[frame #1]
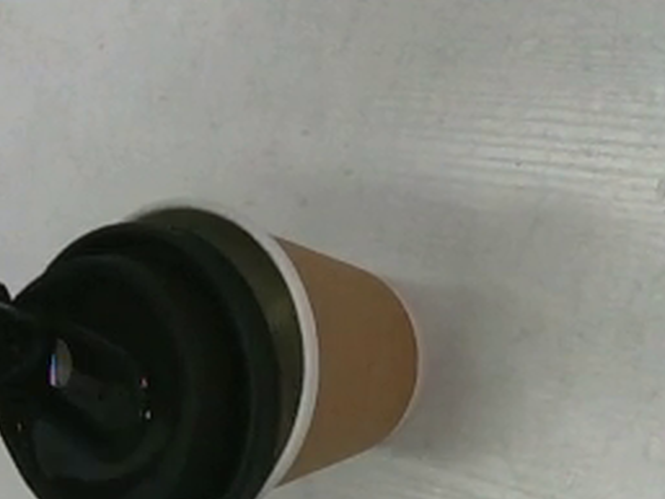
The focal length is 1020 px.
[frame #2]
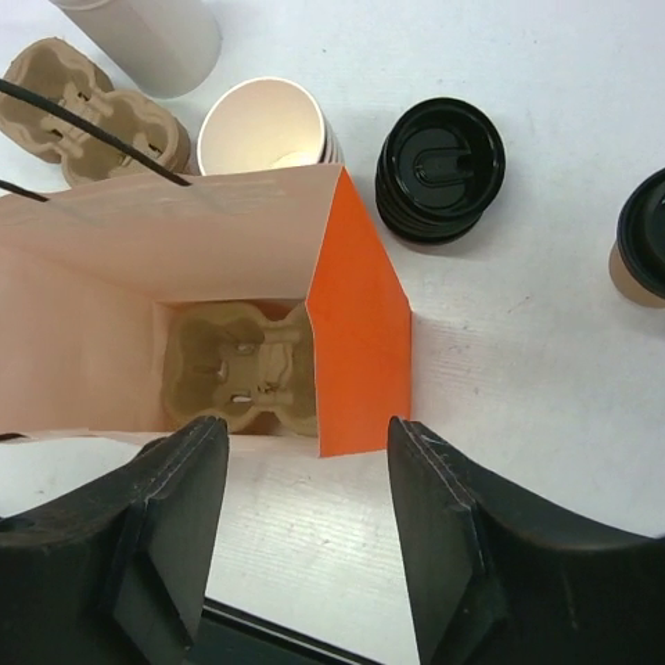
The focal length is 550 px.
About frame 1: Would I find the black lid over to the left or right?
Left.
